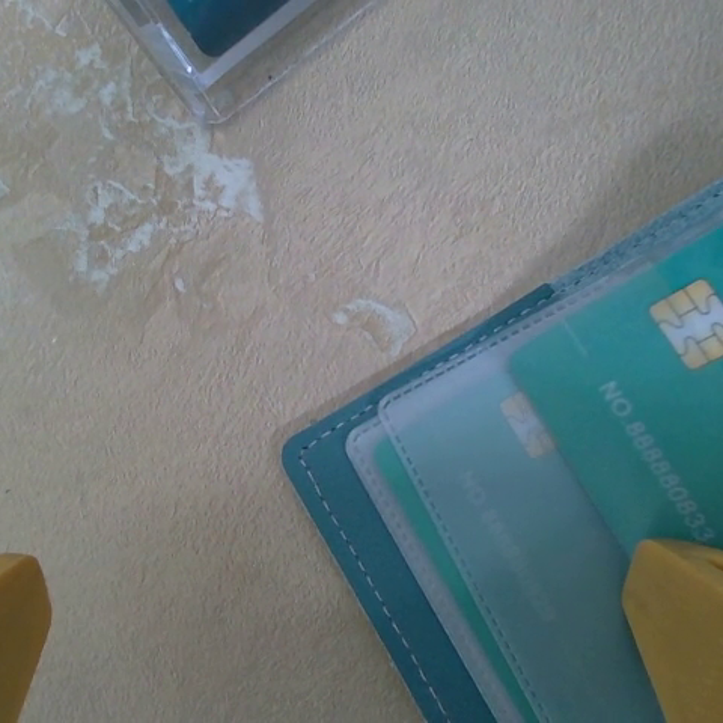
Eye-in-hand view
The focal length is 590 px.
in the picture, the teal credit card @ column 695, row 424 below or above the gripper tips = Above.
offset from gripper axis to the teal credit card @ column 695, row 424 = Right 2.2 in / up 0.9 in.
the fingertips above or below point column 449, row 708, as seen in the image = Above.
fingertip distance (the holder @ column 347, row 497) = 0.6 in.
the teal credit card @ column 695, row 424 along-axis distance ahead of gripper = 0.3 in.
